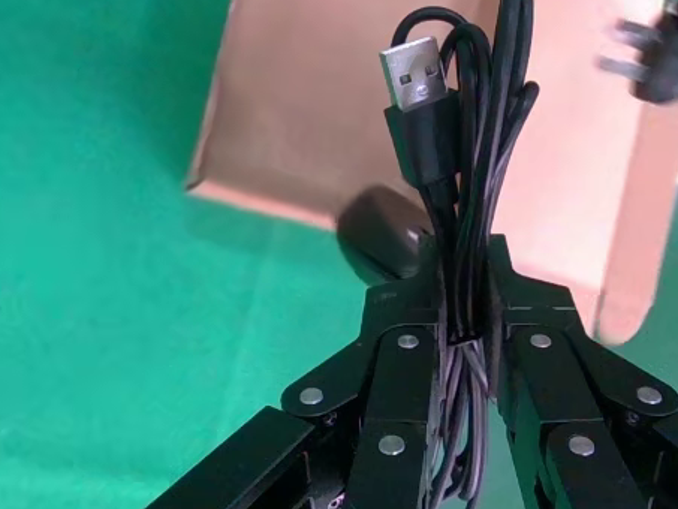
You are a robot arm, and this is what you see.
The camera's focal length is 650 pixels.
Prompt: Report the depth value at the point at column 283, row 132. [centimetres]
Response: 43.5 cm.

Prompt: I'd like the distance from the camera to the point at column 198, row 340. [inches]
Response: 16.9 in.

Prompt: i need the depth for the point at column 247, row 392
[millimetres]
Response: 441 mm.

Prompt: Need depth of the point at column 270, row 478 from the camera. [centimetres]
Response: 8.8 cm.

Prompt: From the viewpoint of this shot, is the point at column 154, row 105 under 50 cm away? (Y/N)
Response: Y.

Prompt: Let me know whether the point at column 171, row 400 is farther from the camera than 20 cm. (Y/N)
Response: Y.

